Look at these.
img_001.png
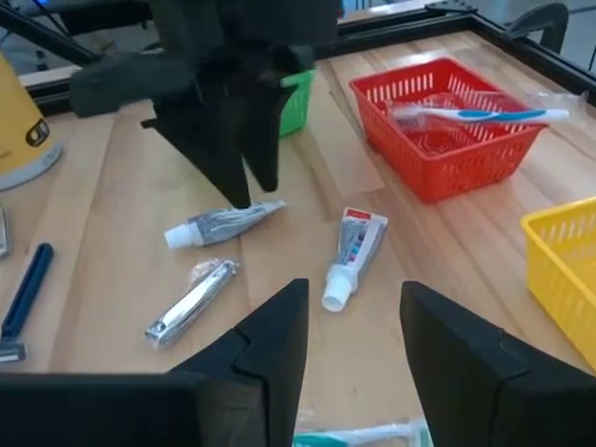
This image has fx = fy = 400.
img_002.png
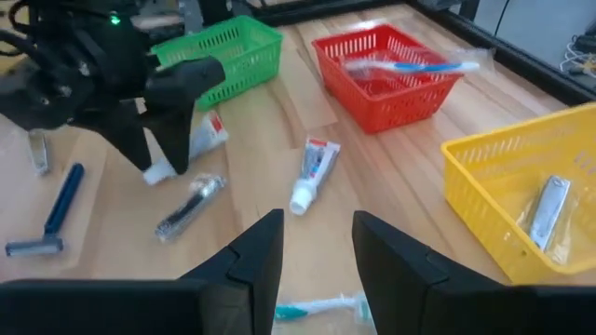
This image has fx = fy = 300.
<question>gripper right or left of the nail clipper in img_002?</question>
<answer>left</answer>
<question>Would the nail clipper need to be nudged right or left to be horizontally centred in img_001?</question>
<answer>right</answer>
